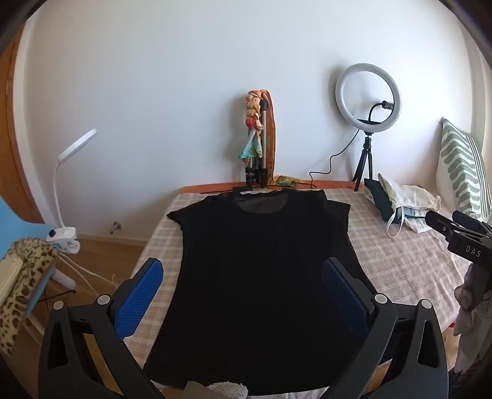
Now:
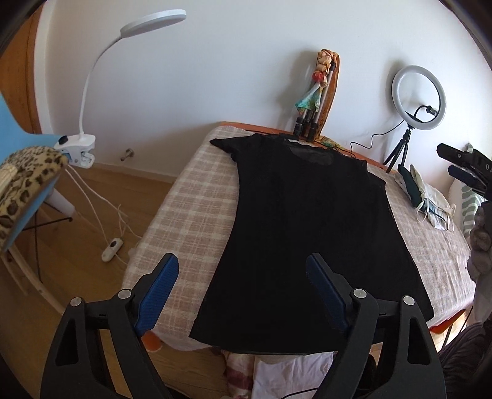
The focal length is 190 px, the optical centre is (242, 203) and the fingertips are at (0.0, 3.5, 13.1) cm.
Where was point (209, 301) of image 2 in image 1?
[156, 352]
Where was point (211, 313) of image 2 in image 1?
[159, 359]
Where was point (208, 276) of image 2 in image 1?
[155, 335]
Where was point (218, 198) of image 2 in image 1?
[166, 271]
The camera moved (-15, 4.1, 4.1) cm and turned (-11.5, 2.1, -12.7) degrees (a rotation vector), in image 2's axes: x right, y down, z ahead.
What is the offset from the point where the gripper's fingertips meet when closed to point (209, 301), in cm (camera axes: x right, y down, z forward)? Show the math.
Same point in image 1: (156, 352)
Lens distortion: too large to triangulate
Depth by eye ≈ 19.1 cm
Right of the camera ≈ -3.7 cm
Down from the camera ≈ 11.1 cm
From the fingertips = (right, down, depth) - fingertips = (-3.7, 11.1, 19.1) - (0.0, 3.5, 13.1) = (-3.7, 7.6, 6.0) cm
Between the fingers? no
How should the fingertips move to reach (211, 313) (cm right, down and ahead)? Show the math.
Same point in image 1: (159, 359)
Lens distortion: too large to triangulate
Depth by eye ≈ 18.1 cm
Right of the camera ≈ -3.4 cm
Down from the camera ≈ 12.1 cm
From the fingertips = (right, down, depth) - fingertips = (-3.4, 12.1, 18.1) - (0.0, 3.5, 13.1) = (-3.4, 8.6, 5.0) cm
Between the fingers? no
